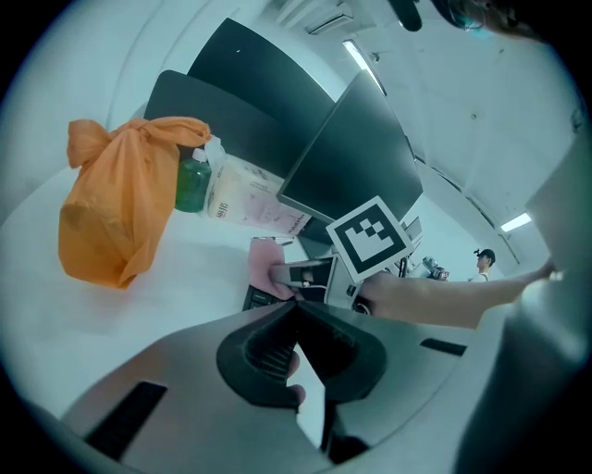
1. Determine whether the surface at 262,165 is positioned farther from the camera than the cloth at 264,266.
Yes
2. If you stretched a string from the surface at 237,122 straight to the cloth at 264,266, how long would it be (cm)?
Roughly 30.3 cm.
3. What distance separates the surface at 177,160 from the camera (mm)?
193 mm or so.
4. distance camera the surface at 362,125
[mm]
Roughly 222 mm.
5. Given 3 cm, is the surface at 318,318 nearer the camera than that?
No
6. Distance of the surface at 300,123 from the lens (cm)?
About 29.6 cm from the camera.
